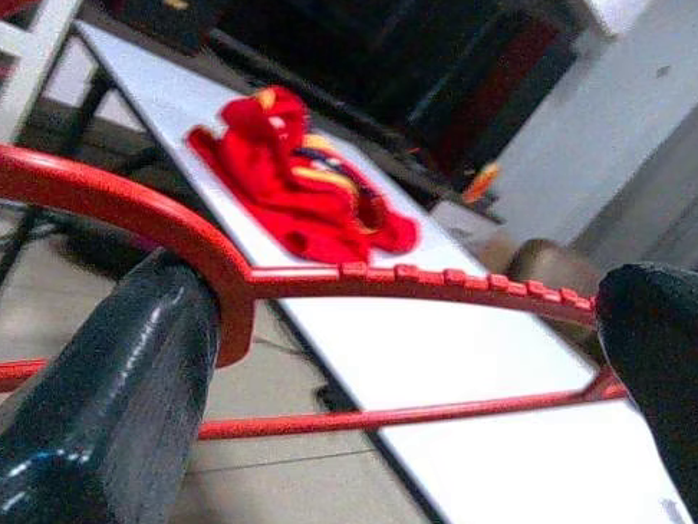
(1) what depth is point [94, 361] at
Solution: Looks like 6.7 cm.
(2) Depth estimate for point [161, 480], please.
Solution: It's roughly 7.3 cm from the lens.
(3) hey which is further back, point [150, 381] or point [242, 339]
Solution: Farther: point [242, 339]
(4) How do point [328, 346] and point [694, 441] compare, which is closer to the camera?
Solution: Point [694, 441] is the nearer one.
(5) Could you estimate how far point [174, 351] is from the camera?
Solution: It's 7.6 cm away.
